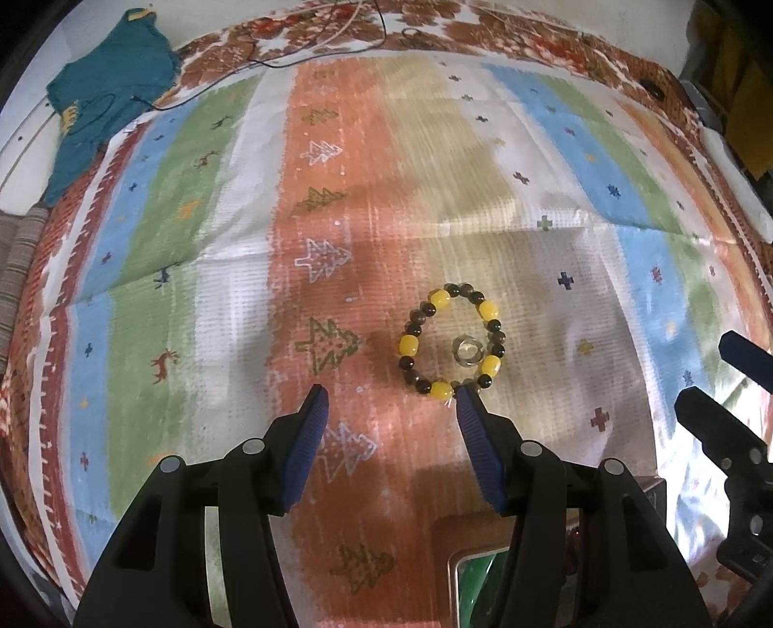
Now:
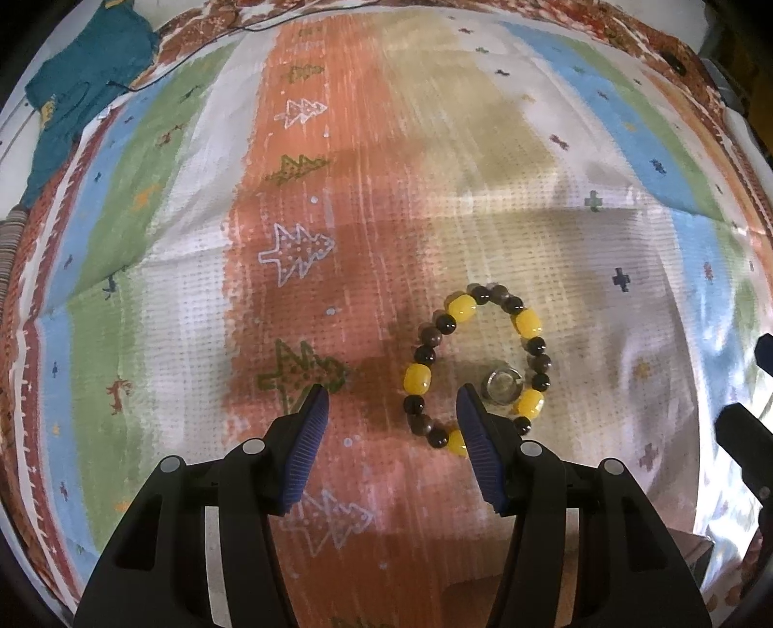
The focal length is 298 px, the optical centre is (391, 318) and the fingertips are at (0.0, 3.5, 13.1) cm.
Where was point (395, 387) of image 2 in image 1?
[393, 351]
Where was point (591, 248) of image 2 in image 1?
[540, 258]
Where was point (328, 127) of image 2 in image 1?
[343, 166]
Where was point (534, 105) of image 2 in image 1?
[504, 147]
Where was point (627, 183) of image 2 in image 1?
[576, 207]
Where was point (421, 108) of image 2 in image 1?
[415, 153]
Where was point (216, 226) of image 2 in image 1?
[262, 237]
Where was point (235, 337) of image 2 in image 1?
[276, 317]
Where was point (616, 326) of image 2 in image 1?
[560, 315]
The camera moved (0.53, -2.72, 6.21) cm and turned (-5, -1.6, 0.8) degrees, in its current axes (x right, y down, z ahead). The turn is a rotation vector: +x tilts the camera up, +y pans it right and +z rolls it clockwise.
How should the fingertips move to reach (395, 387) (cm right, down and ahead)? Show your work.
Match in image 1: (393, 351)
Lens distortion: small
Without the rotation = (393, 351) rotated by (5, 1.6, -0.8) degrees = (402, 325)
Parallax in y = 325 − 387 = -62 px
Pixels from centre = 325 − 318 = 7 px
Depth = (focal length × move down − pixels from centre × move ahead) / parallax = (298 × (-2.72) − 7 × 6.21) / (-62) = (-810.56 − 43.47) / (-62) = -854.03 / (-62) = 13.8 cm
Right of the camera = (x − centre x) × depth / focal length = (395 − 391) × 13.8 / 298 = 0.2 cm
Down from the camera = (y − centre y) × depth / focal length = (387 − 318) × 13.8 / 298 = 3.2 cm
Offset = (right, down, depth) − fingertips = (0.2, 3.2, 13.8) − (0.0, 3.5, 13.1) = (0.2, -0.3, 0.7) cm
Between the fingers? maybe
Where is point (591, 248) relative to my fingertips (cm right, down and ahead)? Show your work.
Match in image 1: (540, 258)
Lens distortion: too large to triangulate
Estimated depth ≈ 14.9 cm
Right of the camera ≈ 12.3 cm
Down from the camera ≈ -4.3 cm
Offset = (right, down, depth) − fingertips = (12.3, -4.3, 14.9) − (0.0, 3.5, 13.1) = (12.3, -7.8, 1.8) cm
Between the fingers? no
